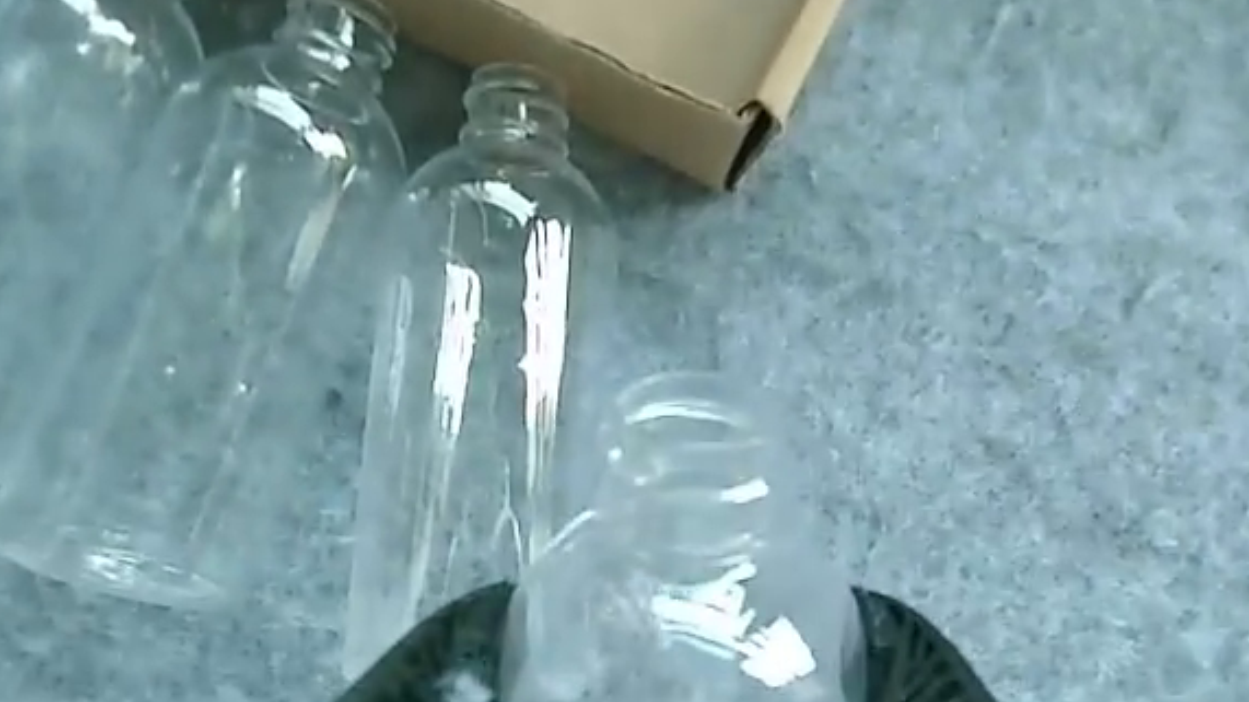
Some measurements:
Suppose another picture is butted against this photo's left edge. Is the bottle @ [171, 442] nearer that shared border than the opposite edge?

yes

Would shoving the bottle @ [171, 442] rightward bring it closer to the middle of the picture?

yes

